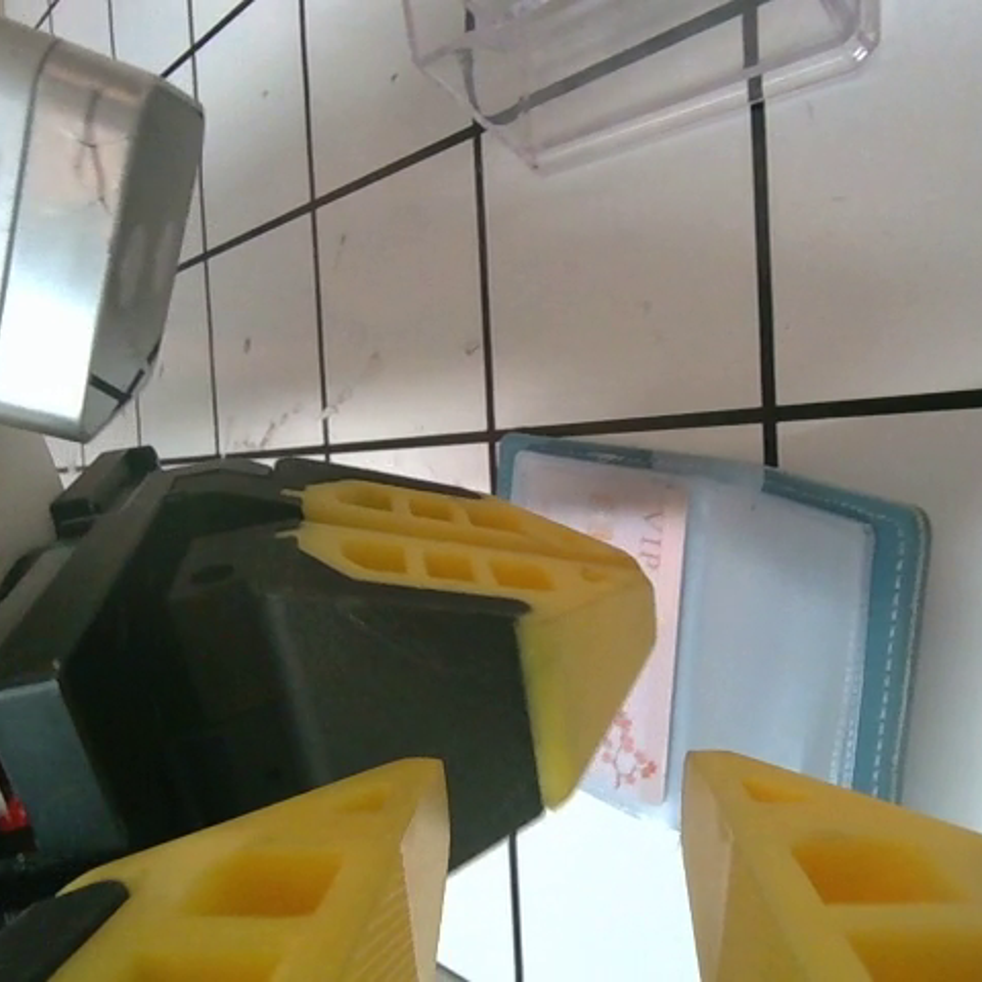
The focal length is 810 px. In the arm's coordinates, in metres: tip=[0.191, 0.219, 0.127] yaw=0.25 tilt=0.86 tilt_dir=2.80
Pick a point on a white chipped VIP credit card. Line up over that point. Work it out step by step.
White chipped VIP credit card: at (631, 510)
Where the gripper would land: (923, 641)
Offset right in the image ~ -0.070 m
Offset up in the image ~ 0.027 m
Image right, in the arm's axes = (cos(yaw), sin(yaw)) = (cos(0.25), sin(0.25)) = (0.969, 0.247)
Image up, in the arm's axes = (-sin(yaw), cos(yaw)) = (-0.247, 0.969)
Move = offset right * image right + offset up * image up = -0.070 * (0.969, 0.247) + 0.027 * (-0.247, 0.969) = (-0.074, 0.009) m
New position = tip + move = (0.191, 0.219) + (-0.074, 0.009) = (0.117, 0.228) m
Length of the move = sqrt((-0.074)**2 + 0.009**2) = 0.075 m
Lined up to begin with (within 0.02 m)? 0.075 >= 0.02, so no
